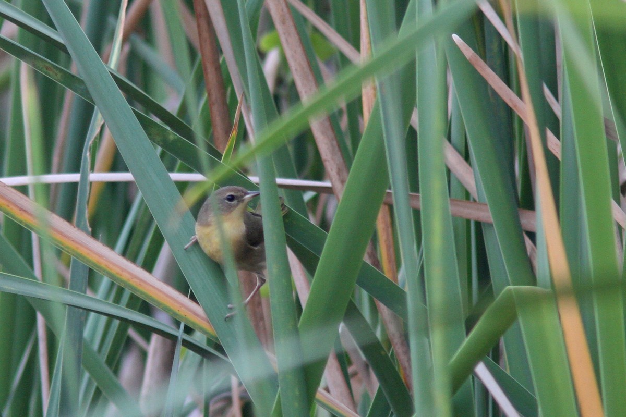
I'd like to know the width of the small bird at (x=233, y=232). Give it in meters. Just the number.

0.038

